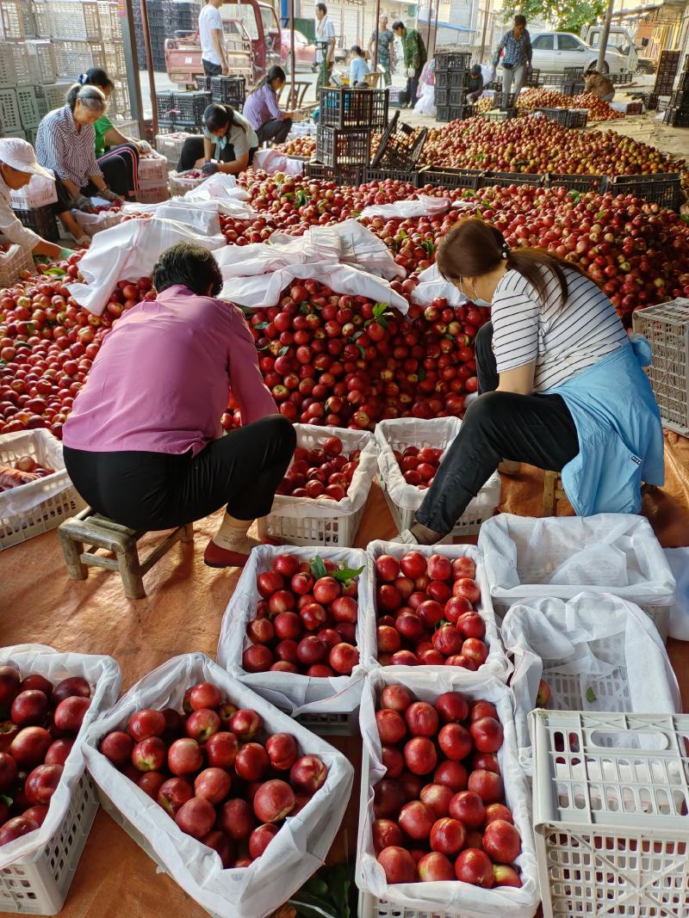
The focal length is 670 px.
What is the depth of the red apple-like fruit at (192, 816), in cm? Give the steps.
Edge pixels: (208, 801), (184, 832)
Physical size ≈ 8.7 cm
Size in pixels = sqrt((208 - 184)^2 + (832 - 801)^2) = 39 px
Distance from the camera = focal length * physical size / size in pixels = 670 * 8.7 / 39 = 149.5 cm
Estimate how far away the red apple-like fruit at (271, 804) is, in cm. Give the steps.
Edge pixels: (274, 779), (274, 824)
Physical size ≈ 10.1 cm
Size in pixels = 824 - 779 = 45 px
Distance from the camera = focal length * physical size / size in pixels = 670 * 10.1 / 45 = 150.4 cm
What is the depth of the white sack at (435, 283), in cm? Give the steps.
Edge pixels: (411, 298), (468, 299)
Physical size ≈ 30.6 cm
Size in pixels = sqrt((468 - 411)^2 + (299 - 298)^2) = 57 px
Distance from the camera = focal length * physical size / size in pixels = 670 * 30.6 / 57 = 359.7 cm
